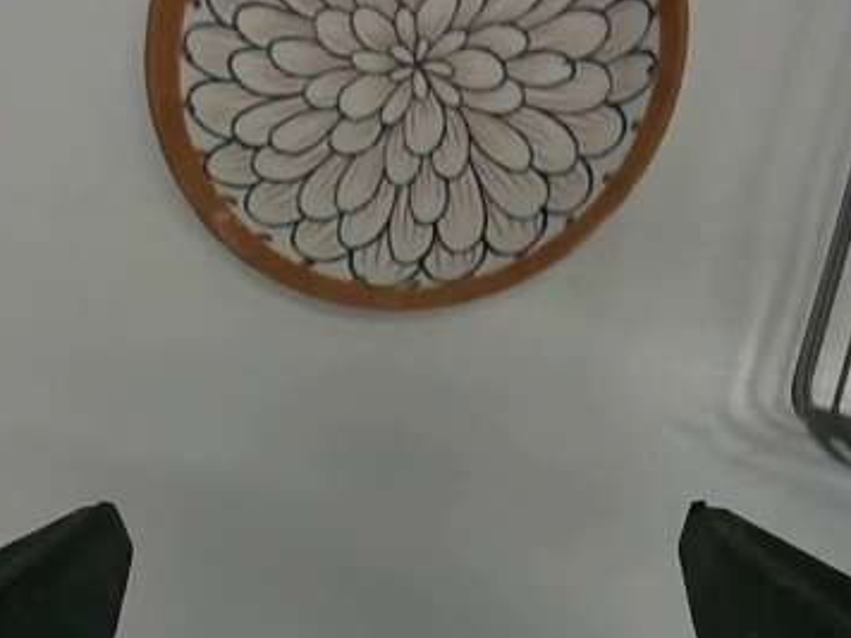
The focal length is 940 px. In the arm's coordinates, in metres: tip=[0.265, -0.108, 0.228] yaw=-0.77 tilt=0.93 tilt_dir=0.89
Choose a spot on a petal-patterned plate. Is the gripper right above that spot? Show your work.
Petal-patterned plate: pixel (419, 41)
Spot straight below the gripper: (491, 489)
Error right in the image ≈ -0.026 m
Error up in the image ≈ 0.179 m
Image right, in the arm's axes = (cos(yaw), sin(yaw)) = (cos(-0.77), sin(-0.77)) = (0.718, -0.696)
Image up, in the arm's axes = (-sin(yaw), cos(yaw)) = (0.696, 0.718)
Move = error right · image right + error up · image up = -0.026 · (0.718, -0.696) + 0.179 · (0.696, 0.718) = (0.106, 0.147) m
Target = tip + move = (0.265, -0.108) + (0.106, 0.147) = (0.371, 0.039) m
Distance to move = √(0.106² + 0.147²) = 0.181 m
Lined up (within 0.02 m)? 0.181 ≥ 0.02, so no
